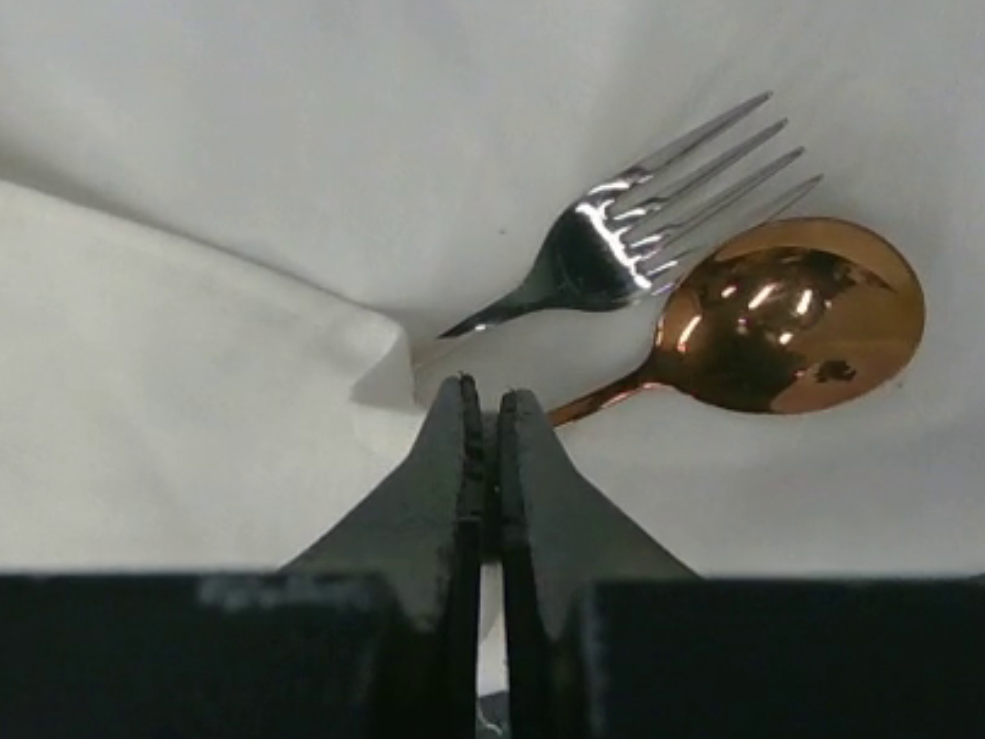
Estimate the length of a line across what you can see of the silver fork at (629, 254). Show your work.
True size: about 2.7 cm
Opposite edges: (590, 188), (652, 293)
Size in pixels = sqrt((652 - 590)^2 + (293 - 188)^2) = 122 px
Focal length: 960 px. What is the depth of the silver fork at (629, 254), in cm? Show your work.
Depth = focal length * true size / size in pixels = 960 * 2.7 / 122 = 21.2 cm
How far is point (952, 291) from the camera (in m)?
0.193
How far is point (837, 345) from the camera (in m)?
0.180
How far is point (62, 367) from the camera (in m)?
0.250
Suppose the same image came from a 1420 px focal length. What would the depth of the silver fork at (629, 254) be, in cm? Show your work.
Depth = focal length * true size / size in pixels = 1420 * 2.7 / 122 = 31.4 cm
